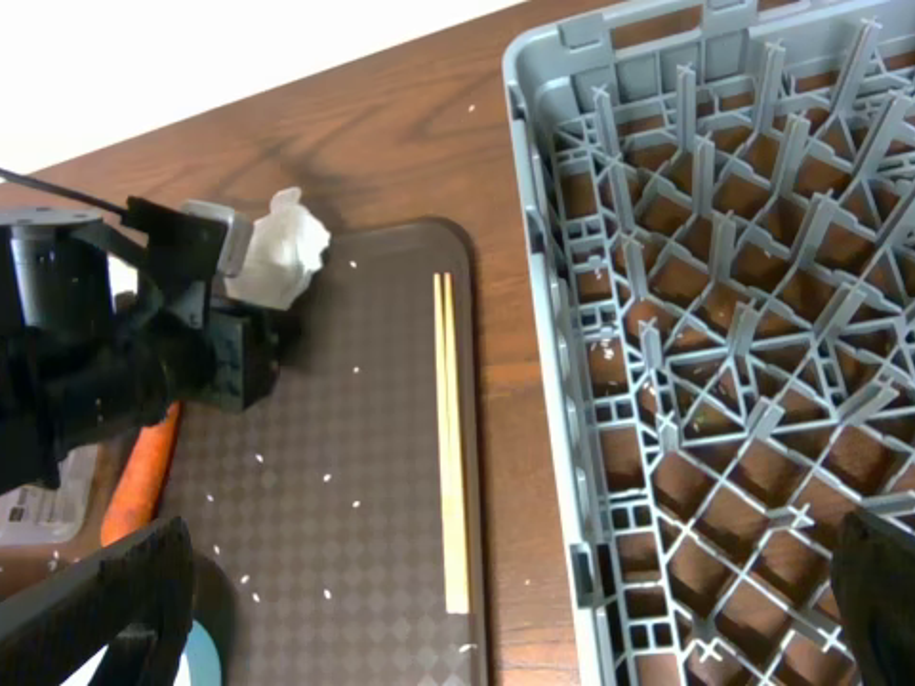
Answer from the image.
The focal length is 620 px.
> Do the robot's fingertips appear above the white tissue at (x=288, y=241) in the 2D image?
No
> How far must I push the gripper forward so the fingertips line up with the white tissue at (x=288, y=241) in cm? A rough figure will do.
About 40 centimeters
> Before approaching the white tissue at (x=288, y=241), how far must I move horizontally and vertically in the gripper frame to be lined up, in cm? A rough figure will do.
Left by 18 centimeters and down by 6 centimeters
